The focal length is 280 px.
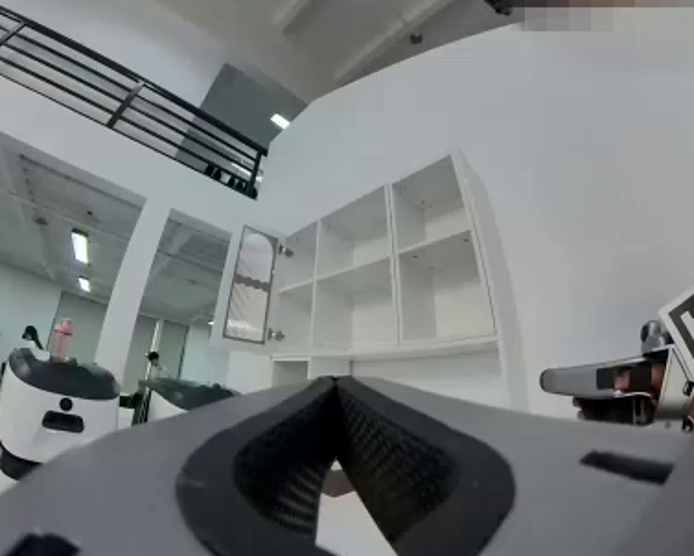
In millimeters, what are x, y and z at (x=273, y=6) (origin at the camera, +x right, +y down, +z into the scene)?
(-1173, -4480, 3217)

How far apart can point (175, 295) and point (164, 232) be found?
257.3cm

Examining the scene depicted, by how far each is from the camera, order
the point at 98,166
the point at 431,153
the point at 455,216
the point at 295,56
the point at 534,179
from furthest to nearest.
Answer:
the point at 295,56 → the point at 98,166 → the point at 431,153 → the point at 455,216 → the point at 534,179

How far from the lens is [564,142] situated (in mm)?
845

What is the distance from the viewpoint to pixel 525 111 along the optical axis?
0.975m

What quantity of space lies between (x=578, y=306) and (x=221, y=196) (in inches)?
104.70

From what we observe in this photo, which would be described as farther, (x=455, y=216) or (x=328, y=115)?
(x=328, y=115)

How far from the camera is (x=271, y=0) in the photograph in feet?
10.258

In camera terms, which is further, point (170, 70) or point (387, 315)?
point (170, 70)

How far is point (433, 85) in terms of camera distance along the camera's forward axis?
1.383m

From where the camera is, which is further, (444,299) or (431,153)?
(431,153)

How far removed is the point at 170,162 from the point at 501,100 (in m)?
2.502

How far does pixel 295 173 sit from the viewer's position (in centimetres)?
225.0

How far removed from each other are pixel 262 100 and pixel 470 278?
4761 mm

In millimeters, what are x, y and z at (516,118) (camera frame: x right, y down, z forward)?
(758, -674, 998)

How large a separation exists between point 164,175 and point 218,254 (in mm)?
1377

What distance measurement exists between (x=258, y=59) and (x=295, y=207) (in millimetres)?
2942

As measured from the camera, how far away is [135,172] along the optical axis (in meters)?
1.786

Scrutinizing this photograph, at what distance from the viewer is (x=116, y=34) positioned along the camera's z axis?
1907 millimetres

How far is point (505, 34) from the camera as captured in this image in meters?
1.093

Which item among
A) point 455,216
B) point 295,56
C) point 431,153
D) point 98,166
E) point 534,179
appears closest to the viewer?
point 534,179

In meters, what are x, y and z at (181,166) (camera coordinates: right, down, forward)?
(-1.484, -0.974, 2.103)

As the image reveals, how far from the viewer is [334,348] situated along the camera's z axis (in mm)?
1211
